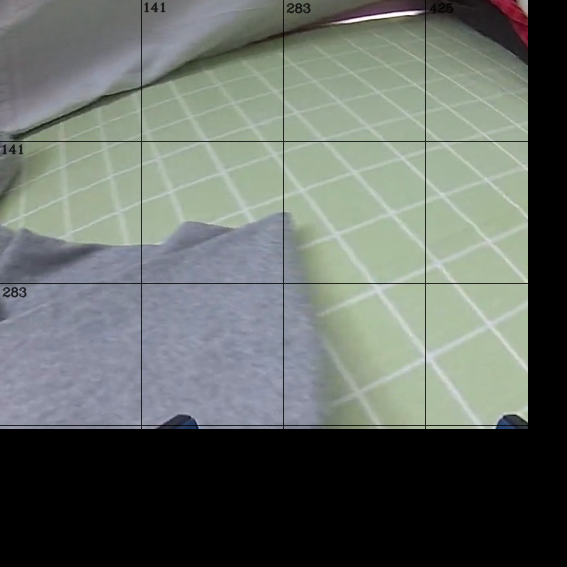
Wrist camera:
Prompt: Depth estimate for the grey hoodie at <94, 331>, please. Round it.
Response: It's 9 inches away.

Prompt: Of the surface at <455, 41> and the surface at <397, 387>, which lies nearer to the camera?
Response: the surface at <397, 387>

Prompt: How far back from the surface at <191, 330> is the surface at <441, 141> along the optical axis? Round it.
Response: About 4 inches.

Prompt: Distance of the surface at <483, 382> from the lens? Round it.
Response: Close to 8 inches.

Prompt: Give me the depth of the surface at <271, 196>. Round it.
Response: Close to 12 inches.

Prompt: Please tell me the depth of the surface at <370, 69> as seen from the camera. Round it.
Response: The camera is 17 inches from the surface at <370, 69>.

